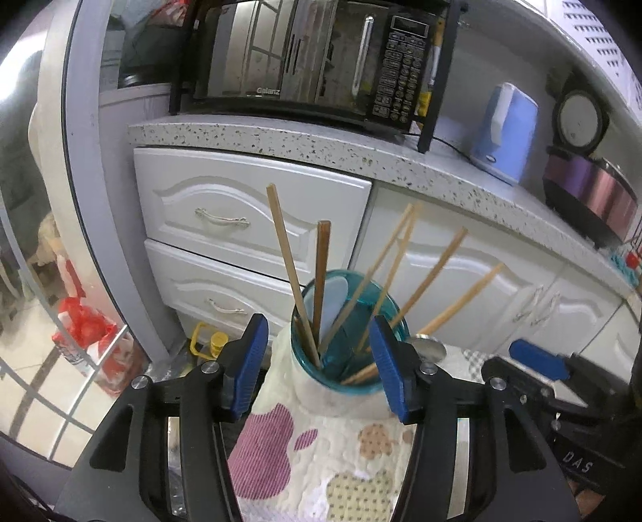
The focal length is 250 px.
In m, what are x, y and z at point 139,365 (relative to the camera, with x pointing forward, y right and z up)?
(0.608, -0.590, -0.339)

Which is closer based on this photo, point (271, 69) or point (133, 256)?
point (271, 69)

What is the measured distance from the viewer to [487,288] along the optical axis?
1.282ft

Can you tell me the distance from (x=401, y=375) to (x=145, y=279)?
0.671 m

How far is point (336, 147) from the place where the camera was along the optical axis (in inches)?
11.74

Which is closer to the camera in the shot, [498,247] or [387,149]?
[387,149]

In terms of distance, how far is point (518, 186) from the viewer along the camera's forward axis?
0.556 m

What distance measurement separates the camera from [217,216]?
401mm

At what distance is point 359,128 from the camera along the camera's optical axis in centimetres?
42.0

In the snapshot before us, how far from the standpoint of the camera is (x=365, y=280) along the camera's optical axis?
0.232 m

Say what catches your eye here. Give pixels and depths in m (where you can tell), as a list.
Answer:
- red bag (84, 321)
- metal spoon (429, 347): 0.182 m
- white spoon (327, 303)
- quilted cloth (321, 462): 0.213 m

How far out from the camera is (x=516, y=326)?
42.7cm

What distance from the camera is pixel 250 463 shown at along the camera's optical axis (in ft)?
0.650

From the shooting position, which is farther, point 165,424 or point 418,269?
point 418,269

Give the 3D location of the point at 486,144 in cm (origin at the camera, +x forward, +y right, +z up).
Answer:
(44.4, 41.0, 28.6)

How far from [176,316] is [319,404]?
0.667 meters

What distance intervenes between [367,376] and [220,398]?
0.192m

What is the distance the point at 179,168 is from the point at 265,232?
196mm
